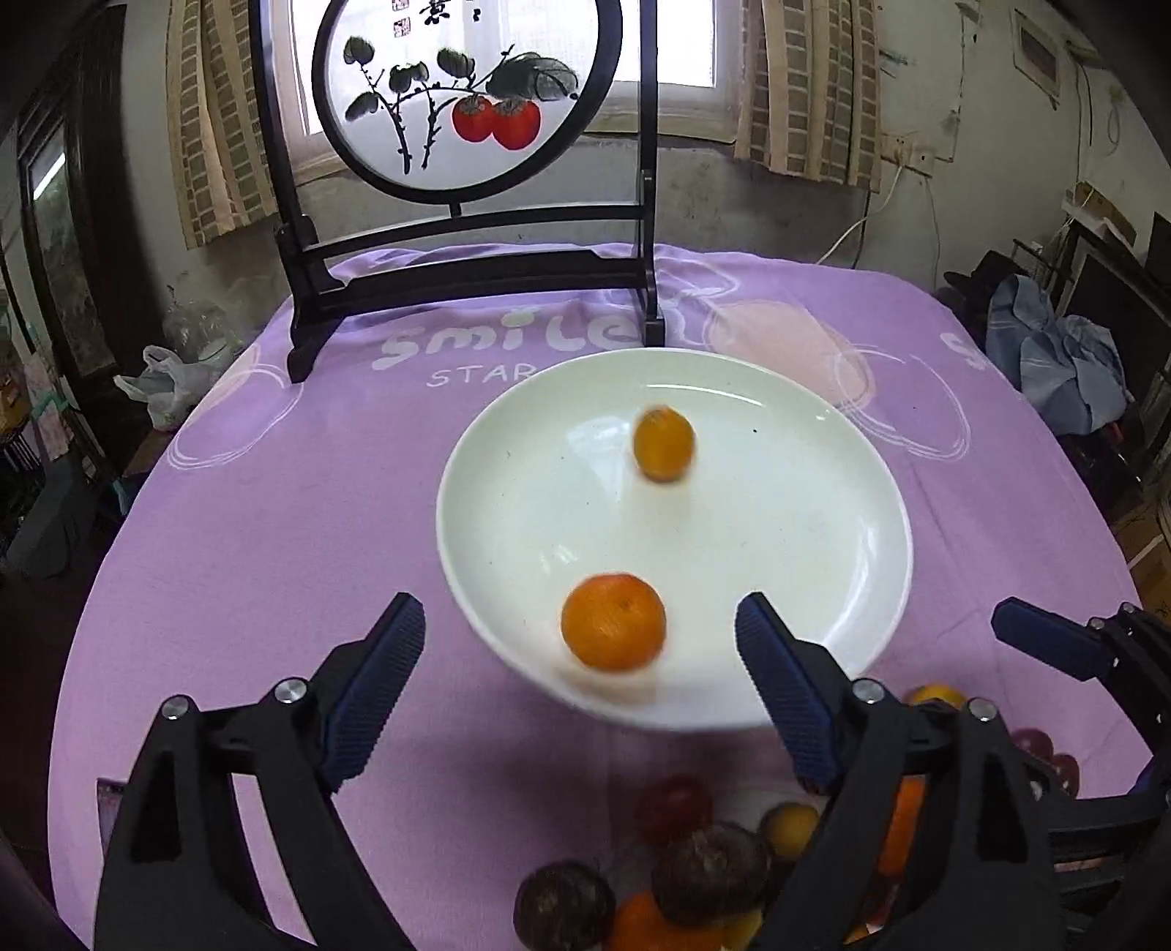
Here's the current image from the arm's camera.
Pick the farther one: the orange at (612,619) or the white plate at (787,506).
The farther one is the white plate.
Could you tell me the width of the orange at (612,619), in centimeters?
roughly 4.3 centimeters
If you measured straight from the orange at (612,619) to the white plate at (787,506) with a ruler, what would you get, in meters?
I get 0.141 meters.
